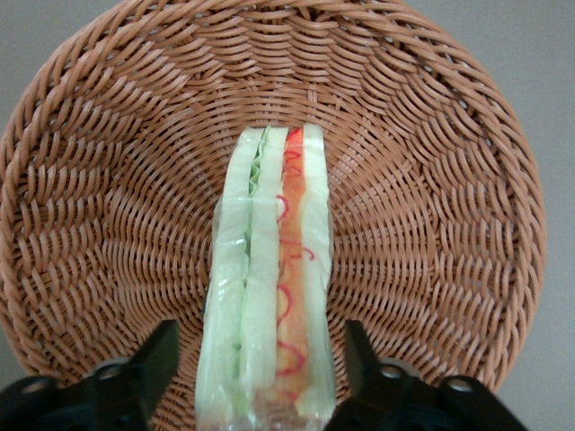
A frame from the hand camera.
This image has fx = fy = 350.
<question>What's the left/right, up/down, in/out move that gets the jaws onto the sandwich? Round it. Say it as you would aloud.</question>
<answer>right by zero centimetres; up by three centimetres; back by three centimetres</answer>
